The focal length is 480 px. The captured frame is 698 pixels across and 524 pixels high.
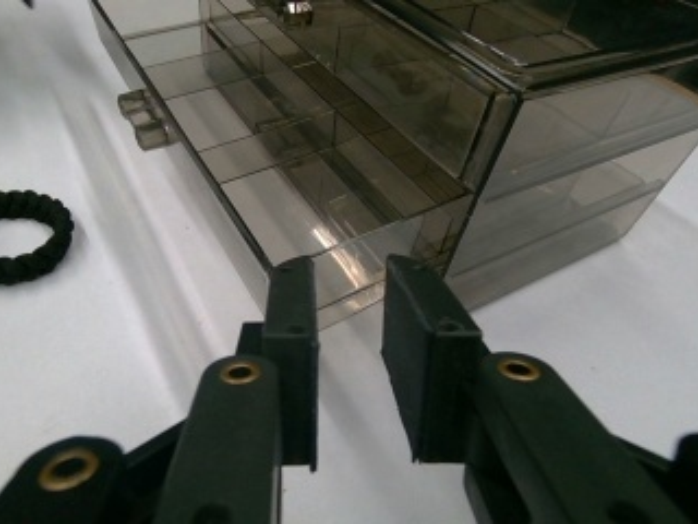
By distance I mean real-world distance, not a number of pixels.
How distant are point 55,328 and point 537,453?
0.175m

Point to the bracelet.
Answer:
(1,236)

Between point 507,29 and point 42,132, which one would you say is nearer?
point 507,29

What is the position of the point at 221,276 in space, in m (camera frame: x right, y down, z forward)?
(-0.055, 0.006, 0.198)

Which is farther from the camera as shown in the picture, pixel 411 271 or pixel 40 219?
pixel 40 219

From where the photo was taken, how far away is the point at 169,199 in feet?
0.737

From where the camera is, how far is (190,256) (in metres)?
0.203

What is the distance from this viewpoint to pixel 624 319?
0.700ft

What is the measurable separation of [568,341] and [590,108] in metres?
0.100

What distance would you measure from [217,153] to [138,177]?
4.3 centimetres

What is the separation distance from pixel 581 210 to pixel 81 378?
195mm

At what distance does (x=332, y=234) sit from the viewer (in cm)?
22.2

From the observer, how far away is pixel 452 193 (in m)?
0.146

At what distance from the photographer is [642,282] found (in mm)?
231

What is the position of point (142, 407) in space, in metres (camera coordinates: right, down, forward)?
(-0.070, 0.049, 0.155)

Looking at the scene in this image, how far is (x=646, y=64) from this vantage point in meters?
0.142

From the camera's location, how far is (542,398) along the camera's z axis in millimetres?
65

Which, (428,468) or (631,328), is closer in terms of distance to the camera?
(428,468)
